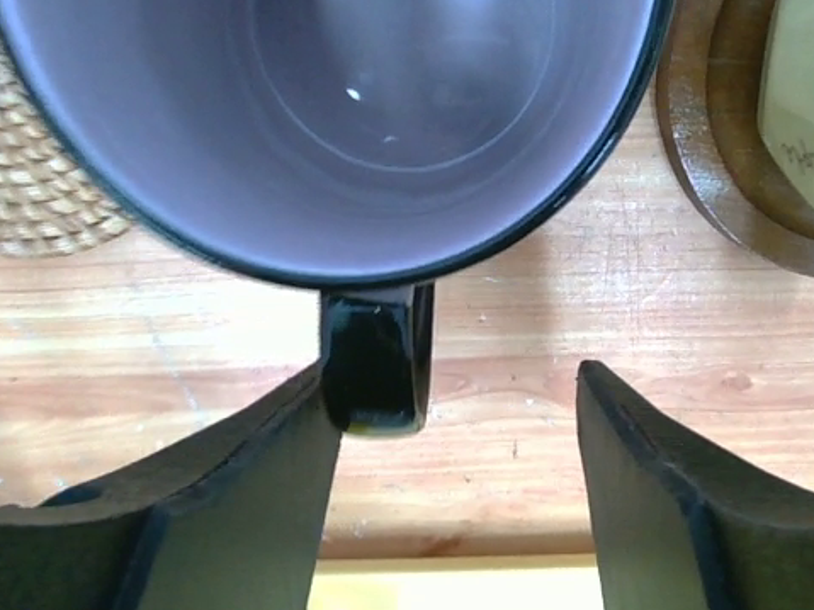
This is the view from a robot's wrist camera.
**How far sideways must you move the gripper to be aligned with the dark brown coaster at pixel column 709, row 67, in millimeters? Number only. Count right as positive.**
+62

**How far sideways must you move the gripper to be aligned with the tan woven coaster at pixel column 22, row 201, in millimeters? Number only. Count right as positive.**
-121

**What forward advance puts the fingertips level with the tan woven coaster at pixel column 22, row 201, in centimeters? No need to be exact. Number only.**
5

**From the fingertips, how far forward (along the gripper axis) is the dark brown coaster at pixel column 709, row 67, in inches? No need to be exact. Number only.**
3

